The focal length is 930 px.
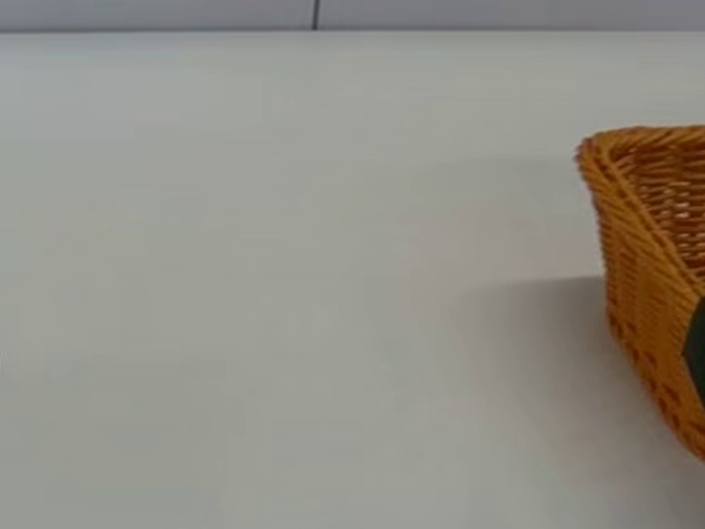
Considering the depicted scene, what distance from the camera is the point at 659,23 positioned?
0.79 metres

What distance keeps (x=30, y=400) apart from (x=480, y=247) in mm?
264

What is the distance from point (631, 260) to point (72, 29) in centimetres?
43.9

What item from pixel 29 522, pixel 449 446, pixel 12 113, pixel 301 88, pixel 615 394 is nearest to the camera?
pixel 29 522

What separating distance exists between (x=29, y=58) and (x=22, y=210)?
0.17 m

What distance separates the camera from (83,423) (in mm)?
390

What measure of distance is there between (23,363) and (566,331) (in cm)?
27.1

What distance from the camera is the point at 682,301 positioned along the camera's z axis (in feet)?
1.24

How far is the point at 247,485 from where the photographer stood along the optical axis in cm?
37.8

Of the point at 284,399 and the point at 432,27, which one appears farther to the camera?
the point at 432,27

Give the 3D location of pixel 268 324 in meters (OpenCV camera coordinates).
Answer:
(-0.042, 0.030, 0.456)

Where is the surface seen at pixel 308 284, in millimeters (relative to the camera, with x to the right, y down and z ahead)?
(-24, 11, 485)

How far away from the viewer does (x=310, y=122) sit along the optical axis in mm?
614

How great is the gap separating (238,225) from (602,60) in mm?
362

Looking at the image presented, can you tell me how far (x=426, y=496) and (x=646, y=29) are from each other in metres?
0.54

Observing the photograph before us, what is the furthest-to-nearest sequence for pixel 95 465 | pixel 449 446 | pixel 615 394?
pixel 615 394 → pixel 449 446 → pixel 95 465

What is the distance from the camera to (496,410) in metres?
0.43

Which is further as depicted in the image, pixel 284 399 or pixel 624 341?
pixel 624 341

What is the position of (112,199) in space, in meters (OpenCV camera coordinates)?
(-0.136, -0.036, 0.520)

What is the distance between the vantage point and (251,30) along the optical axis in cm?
70.4

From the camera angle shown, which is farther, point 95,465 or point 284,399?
point 284,399

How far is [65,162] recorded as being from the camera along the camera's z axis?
541 mm

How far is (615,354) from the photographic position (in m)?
0.48
